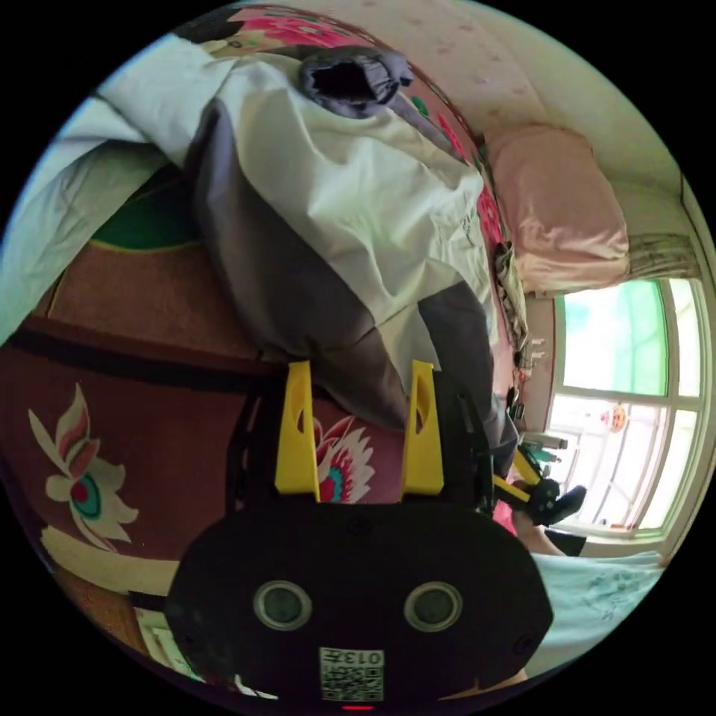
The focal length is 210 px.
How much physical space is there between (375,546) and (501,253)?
0.94 meters

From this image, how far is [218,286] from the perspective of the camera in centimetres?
12.2

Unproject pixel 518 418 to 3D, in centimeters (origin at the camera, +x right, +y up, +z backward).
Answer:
(92.6, -31.9, -100.2)

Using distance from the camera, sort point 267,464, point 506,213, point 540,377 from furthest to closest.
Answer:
point 540,377
point 506,213
point 267,464

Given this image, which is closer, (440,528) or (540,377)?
(440,528)

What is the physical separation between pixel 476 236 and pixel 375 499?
2.041ft

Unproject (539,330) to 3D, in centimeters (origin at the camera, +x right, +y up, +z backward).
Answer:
(121.6, 22.6, -111.1)

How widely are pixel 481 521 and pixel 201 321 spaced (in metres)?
0.18

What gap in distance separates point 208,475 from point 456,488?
0.17 m

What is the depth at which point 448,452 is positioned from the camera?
72 mm

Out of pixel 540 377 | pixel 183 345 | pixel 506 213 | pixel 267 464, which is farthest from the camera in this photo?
pixel 540 377

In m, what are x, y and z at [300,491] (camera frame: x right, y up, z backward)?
(-0.020, -0.042, -0.060)

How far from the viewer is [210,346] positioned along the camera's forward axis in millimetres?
123

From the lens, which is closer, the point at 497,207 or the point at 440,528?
the point at 440,528

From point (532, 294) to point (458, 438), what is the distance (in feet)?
5.51

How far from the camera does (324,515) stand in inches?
1.89

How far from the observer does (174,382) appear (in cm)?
10.7

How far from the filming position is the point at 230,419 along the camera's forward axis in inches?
5.27

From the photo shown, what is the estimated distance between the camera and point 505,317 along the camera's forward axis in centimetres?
71.7

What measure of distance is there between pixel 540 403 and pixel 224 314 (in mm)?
1642

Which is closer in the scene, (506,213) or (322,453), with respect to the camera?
(322,453)

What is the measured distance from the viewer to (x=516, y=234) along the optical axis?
0.80m

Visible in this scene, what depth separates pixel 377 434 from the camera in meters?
0.23
